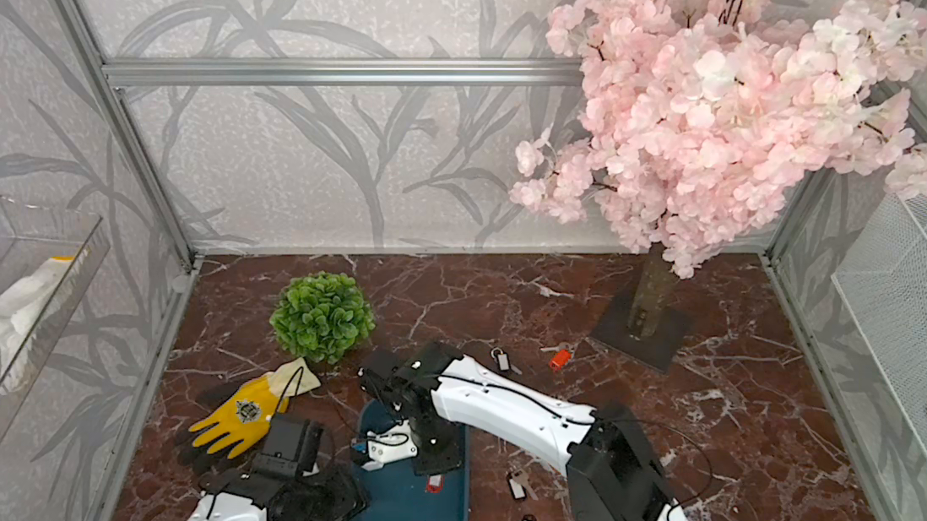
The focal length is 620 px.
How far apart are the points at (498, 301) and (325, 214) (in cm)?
37.7
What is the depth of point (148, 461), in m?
0.96
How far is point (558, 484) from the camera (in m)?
0.93
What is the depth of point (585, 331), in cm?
111.0
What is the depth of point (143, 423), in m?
1.01
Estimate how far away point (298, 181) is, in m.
1.15
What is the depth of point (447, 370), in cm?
70.5
